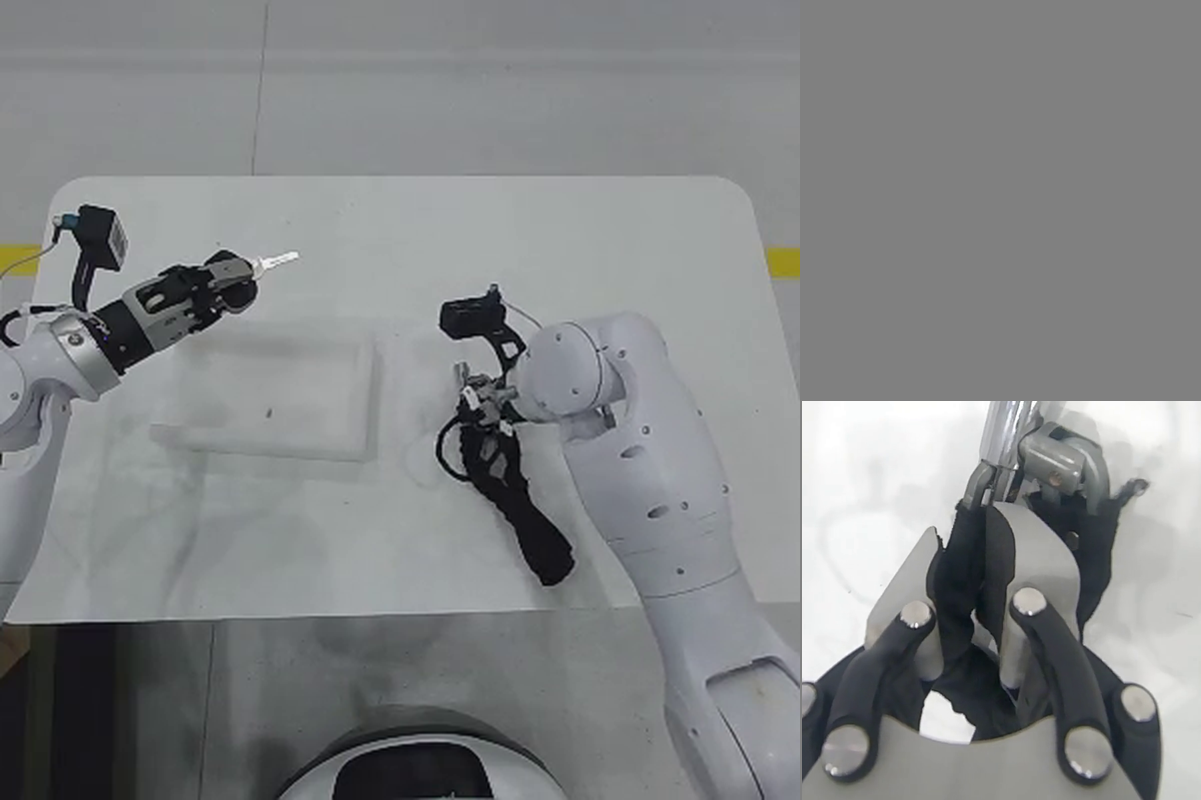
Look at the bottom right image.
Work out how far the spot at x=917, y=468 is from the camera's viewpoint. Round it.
12 centimeters
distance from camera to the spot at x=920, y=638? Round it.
8 centimeters
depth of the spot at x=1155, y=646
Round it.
15 centimeters
